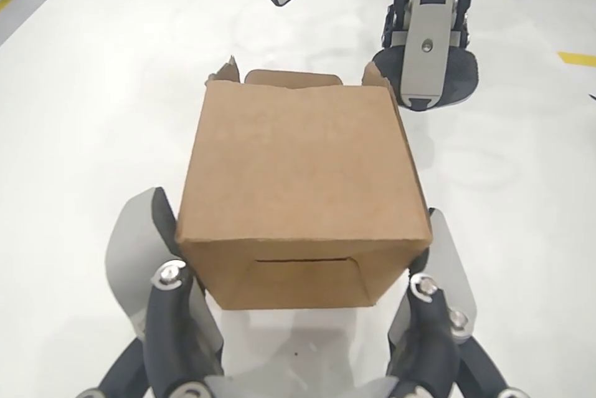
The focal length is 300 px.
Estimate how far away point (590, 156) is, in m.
0.235
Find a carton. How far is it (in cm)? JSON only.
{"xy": [298, 165], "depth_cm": 10.7}
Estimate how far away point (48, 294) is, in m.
0.153
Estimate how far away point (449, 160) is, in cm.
22.4
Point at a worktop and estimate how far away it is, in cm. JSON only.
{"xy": [49, 135], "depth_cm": 21.4}
